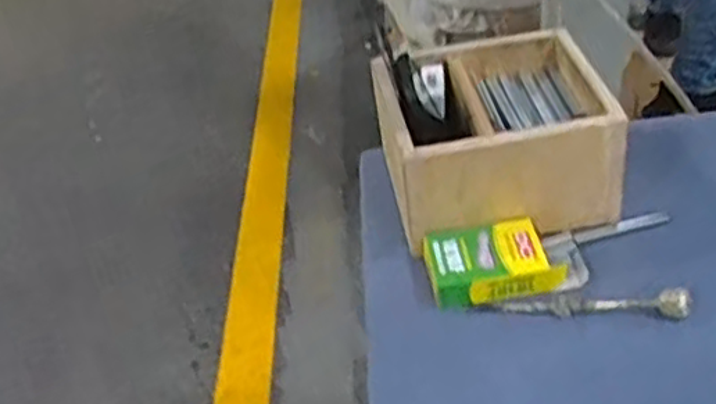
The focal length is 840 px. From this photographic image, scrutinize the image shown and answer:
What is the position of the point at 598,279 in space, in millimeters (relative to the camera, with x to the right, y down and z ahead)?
(254, 82, 881)

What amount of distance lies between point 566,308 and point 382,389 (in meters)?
0.190

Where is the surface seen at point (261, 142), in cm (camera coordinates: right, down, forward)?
(-26.9, -16.7, 235.0)

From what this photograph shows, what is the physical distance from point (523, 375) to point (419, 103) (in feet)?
0.970

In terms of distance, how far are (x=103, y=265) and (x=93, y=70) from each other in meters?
0.953

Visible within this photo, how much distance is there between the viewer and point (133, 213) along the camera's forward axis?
2132 millimetres

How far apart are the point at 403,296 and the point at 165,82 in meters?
1.910

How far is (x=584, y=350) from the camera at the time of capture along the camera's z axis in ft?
2.479

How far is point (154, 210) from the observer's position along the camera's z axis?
2133 millimetres

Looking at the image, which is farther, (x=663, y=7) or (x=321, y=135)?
(x=321, y=135)

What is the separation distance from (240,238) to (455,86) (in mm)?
1243

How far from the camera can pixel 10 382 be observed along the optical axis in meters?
1.785

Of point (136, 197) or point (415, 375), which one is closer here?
point (415, 375)

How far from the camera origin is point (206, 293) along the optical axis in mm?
1924

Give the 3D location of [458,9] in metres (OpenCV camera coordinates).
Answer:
(0.266, -0.510, 2.207)

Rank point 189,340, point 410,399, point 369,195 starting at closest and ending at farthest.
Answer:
point 410,399, point 369,195, point 189,340

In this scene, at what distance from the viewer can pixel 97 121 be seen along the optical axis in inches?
96.27

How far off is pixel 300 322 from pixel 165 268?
0.393 metres

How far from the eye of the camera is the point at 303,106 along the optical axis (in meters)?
2.517

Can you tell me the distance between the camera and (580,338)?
2.502 ft

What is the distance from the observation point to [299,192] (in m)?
2.148

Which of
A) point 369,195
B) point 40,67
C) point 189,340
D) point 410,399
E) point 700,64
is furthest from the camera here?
point 40,67

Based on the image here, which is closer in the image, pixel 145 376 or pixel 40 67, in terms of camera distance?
pixel 145 376
